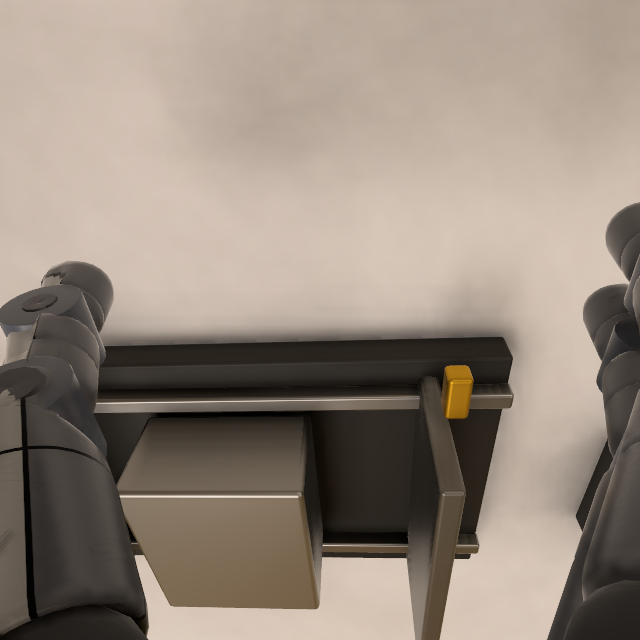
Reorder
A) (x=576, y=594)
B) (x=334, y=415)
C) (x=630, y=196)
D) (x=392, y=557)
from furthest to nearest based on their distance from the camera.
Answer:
(x=392, y=557) > (x=334, y=415) > (x=630, y=196) > (x=576, y=594)

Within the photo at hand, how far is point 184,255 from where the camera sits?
21.8 cm

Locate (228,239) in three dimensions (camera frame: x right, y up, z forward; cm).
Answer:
(-4.2, 3.7, 21.2)

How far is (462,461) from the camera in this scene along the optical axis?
263mm

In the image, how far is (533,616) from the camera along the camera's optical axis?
398 mm

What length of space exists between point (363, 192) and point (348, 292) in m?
0.05

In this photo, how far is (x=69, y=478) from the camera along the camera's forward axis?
0.07 m

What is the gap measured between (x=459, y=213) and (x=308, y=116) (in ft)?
0.25

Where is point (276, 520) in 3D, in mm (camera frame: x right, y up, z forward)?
(-20, -94, 218)

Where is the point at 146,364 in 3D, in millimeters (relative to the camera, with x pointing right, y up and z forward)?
(-88, -23, 234)

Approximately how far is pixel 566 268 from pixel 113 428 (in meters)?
0.25

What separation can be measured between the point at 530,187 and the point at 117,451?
258 mm

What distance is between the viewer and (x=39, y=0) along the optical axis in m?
0.16

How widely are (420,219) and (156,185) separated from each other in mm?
115

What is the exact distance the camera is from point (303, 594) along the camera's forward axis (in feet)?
0.84

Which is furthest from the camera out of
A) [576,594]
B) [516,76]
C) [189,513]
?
[189,513]

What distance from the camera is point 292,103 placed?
17.8 centimetres

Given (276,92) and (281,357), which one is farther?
(281,357)

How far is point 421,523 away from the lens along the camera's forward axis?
23.0 centimetres

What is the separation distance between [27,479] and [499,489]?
0.988ft

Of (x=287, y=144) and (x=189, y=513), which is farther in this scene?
(x=189, y=513)

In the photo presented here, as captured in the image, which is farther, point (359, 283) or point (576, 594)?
point (359, 283)

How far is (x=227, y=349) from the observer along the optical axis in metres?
0.24
